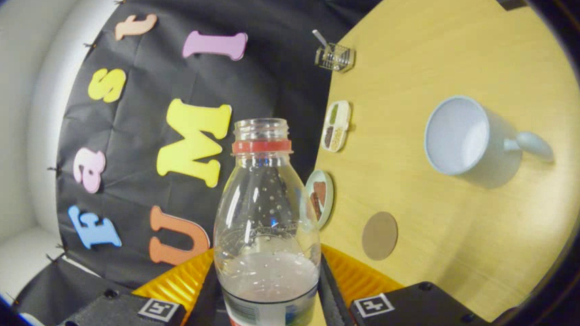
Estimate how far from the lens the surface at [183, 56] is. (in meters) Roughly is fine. Roughly 0.78 m from the viewpoint.
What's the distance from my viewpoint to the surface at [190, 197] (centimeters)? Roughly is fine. 81 cm or so.
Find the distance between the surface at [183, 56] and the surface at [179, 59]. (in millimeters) Best guess: 23 mm.
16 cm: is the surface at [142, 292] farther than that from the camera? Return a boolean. False
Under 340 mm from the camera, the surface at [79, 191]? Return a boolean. False
